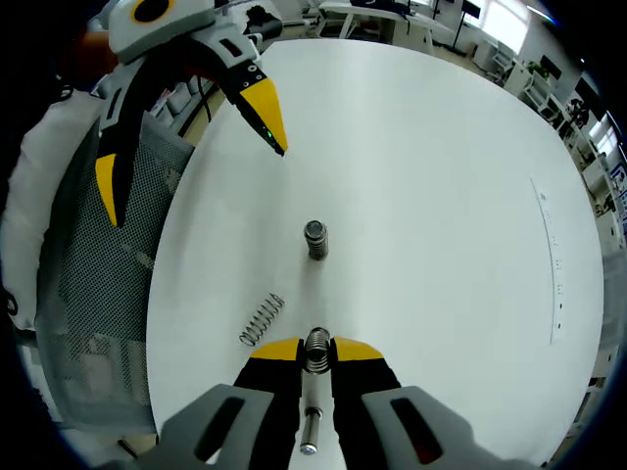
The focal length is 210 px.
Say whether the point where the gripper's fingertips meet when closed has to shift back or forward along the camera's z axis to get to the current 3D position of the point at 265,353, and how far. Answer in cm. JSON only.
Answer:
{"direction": "back", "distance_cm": 4.1}

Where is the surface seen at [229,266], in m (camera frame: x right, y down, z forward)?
(-0.087, 0.024, 0.192)

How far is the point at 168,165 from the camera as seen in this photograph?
0.767ft

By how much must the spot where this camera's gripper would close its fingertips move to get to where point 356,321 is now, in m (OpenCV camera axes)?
(0.031, 0.008, 0.046)

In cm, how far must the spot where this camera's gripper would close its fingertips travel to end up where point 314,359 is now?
2.8

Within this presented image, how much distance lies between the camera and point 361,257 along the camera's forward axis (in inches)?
7.45

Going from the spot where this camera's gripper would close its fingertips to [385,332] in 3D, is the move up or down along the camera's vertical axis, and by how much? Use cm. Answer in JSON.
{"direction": "down", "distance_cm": 1.9}

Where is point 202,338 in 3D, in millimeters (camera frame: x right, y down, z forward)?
(-116, 97, 170)

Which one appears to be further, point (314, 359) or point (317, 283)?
point (317, 283)

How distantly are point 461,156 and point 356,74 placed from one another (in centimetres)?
24.6

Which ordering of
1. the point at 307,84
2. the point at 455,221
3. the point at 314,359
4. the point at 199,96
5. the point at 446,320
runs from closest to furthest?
the point at 314,359
the point at 446,320
the point at 455,221
the point at 307,84
the point at 199,96

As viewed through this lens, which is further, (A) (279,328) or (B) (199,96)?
(B) (199,96)

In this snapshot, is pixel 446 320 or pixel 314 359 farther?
pixel 446 320

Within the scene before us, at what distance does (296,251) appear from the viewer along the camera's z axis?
0.19m

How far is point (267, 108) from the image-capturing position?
100 mm

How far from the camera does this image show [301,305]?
0.585ft

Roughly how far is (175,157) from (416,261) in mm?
344

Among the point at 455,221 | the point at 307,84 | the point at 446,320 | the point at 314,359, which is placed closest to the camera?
the point at 314,359

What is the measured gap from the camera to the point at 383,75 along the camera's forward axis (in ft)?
0.96

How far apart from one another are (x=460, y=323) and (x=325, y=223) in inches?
6.92

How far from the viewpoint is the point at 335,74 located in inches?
11.52

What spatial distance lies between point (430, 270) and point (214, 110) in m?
2.02

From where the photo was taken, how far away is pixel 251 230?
0.20m

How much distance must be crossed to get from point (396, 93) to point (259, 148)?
0.833 ft

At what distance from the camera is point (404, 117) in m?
0.25

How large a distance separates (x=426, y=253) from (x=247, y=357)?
20.2 centimetres

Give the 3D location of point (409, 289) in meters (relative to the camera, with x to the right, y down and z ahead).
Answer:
(0.087, 0.044, 0.177)
